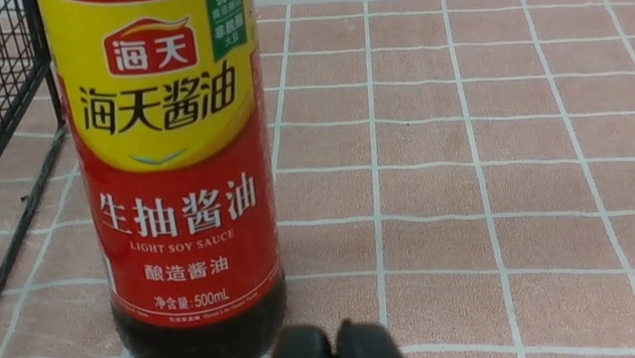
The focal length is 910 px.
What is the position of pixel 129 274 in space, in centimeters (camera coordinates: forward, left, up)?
(28.9, 5.9, -3.0)

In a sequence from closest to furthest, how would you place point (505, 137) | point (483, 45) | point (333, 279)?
point (333, 279)
point (505, 137)
point (483, 45)

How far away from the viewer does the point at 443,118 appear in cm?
46.9

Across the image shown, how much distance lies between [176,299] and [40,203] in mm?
153

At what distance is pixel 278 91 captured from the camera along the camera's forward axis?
50.1 cm

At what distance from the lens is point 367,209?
409mm

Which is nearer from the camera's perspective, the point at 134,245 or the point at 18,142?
the point at 134,245

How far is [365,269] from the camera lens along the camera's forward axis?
37.5 centimetres

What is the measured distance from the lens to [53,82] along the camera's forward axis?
0.491 meters

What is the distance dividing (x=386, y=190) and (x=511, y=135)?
0.077 metres

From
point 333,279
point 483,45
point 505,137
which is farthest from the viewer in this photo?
point 483,45

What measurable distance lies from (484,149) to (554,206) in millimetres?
52

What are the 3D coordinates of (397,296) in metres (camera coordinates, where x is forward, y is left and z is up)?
(0.361, -0.031, -0.046)

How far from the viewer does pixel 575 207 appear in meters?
0.405

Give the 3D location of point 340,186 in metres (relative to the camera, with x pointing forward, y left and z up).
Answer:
(0.424, -0.011, -0.003)

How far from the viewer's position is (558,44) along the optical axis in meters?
0.527

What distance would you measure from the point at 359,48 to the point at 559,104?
0.126 meters

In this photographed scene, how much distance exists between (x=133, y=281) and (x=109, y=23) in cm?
9.4

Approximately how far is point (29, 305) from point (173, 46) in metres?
0.170

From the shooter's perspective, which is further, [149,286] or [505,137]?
[505,137]

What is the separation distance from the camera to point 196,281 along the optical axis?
0.289 meters

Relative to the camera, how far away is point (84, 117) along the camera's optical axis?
0.252 meters

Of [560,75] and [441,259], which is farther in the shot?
[560,75]
